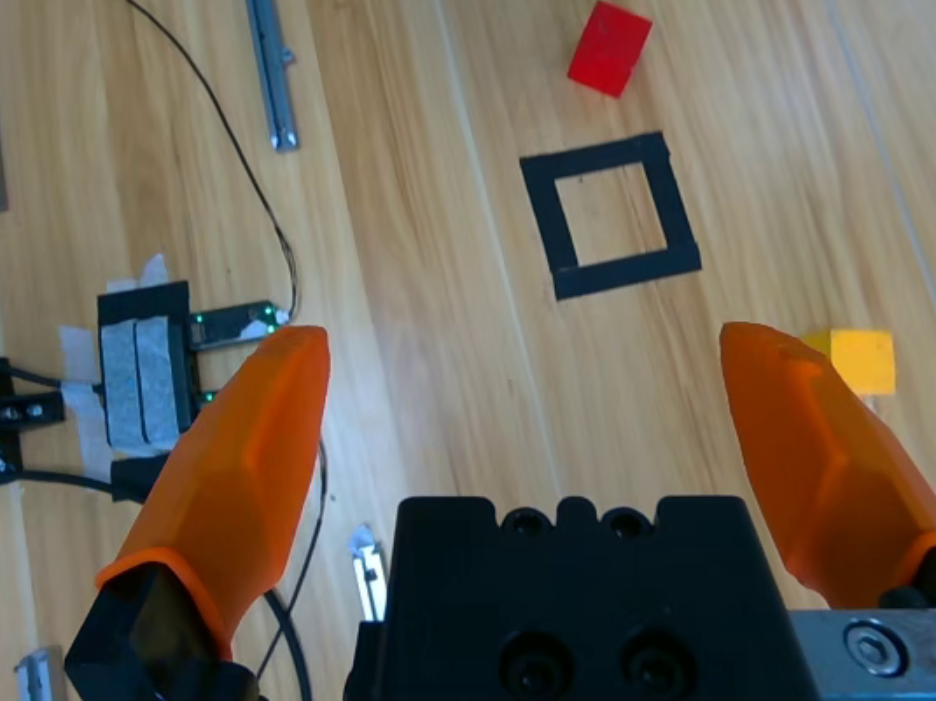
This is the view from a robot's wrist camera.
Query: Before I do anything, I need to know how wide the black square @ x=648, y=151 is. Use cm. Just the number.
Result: 10.0
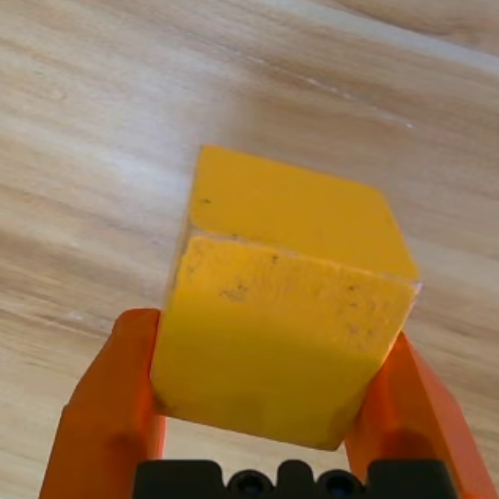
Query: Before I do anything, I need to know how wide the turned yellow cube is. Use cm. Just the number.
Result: 4.1
